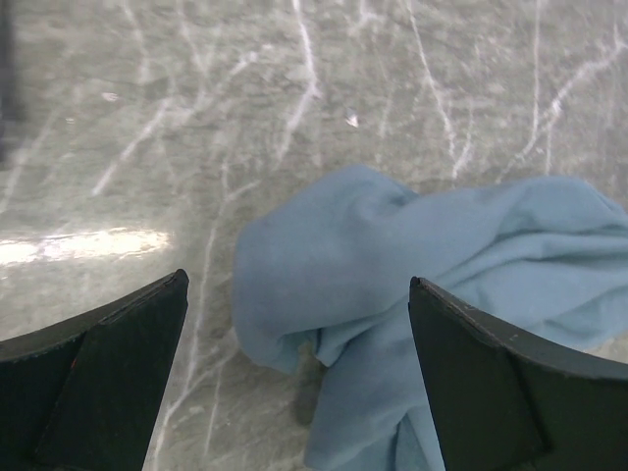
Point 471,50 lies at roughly 14.1 inches from the camera.
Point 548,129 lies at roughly 15.0 inches from the camera.
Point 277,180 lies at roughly 11.2 inches from the camera.
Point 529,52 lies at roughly 15.1 inches from the camera.
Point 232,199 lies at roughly 10.7 inches from the camera.
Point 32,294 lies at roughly 9.0 inches from the camera.
